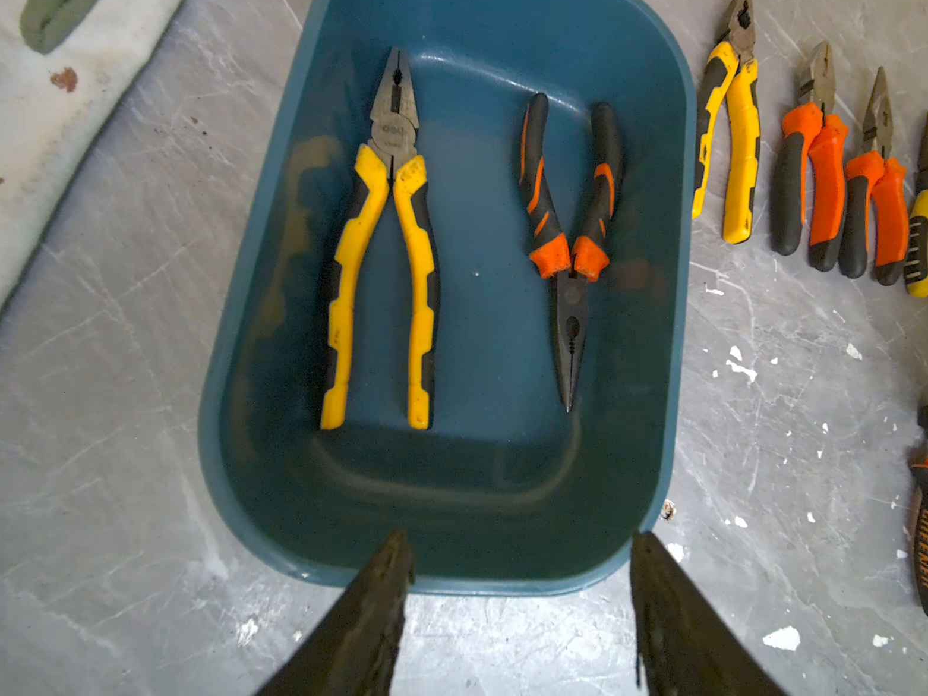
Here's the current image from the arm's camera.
I need to move sideways to line up with the yellow-handled pliers at (732, 65), and the move is 14.4 centimetres right.
The forward distance from the fingertips along the gripper's pointing direction to the teal storage box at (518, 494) is 7.9 centimetres.
In the end effector's frame, the yellow-handled pliers at (732, 65)'s up/down displacement from the approach line is 11.4 centimetres up.
From the look of it, the yellow-handled pliers at (732, 65) are 26.6 centimetres from the camera.
